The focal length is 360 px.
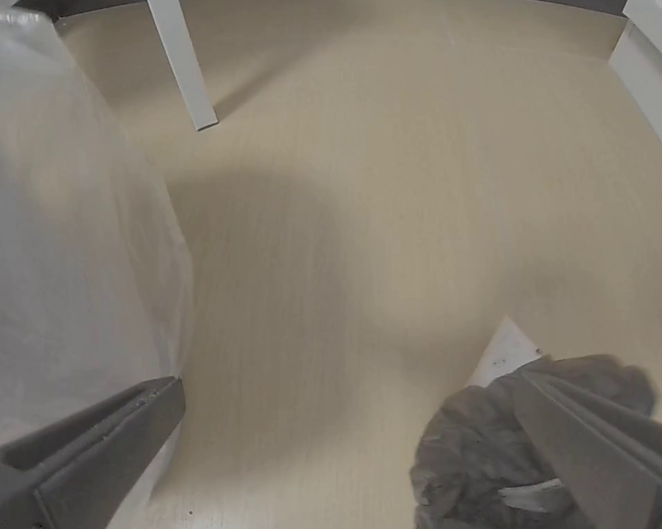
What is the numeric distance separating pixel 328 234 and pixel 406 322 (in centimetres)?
9.8

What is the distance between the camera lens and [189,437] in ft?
0.789

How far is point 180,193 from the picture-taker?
33.2 cm

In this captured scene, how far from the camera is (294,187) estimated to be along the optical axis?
1.081 feet

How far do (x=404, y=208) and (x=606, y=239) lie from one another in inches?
7.88

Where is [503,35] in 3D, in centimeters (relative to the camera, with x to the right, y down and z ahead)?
(26.8, -34.5, 44.5)

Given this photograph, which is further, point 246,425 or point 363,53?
point 363,53

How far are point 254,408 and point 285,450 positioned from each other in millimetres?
36

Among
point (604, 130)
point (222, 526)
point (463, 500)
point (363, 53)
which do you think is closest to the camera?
point (463, 500)

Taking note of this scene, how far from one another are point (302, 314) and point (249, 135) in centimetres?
20.6

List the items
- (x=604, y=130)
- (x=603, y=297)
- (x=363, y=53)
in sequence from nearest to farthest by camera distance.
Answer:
(x=603, y=297) → (x=604, y=130) → (x=363, y=53)

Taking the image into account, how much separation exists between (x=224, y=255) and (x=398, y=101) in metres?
0.257

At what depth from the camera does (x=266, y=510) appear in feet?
0.717

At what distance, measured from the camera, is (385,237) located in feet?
0.993

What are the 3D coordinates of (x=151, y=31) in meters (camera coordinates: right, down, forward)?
(-0.309, -0.379, 0.487)

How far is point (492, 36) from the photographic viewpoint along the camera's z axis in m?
0.442

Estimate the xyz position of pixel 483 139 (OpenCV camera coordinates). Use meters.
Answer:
(0.164, -0.130, 0.348)

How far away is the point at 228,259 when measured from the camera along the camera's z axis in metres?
0.299

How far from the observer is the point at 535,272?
281 millimetres

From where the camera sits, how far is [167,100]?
39.6 centimetres

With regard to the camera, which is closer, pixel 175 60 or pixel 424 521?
pixel 424 521

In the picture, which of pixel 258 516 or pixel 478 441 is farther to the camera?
pixel 258 516

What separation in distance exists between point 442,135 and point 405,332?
21.3 centimetres
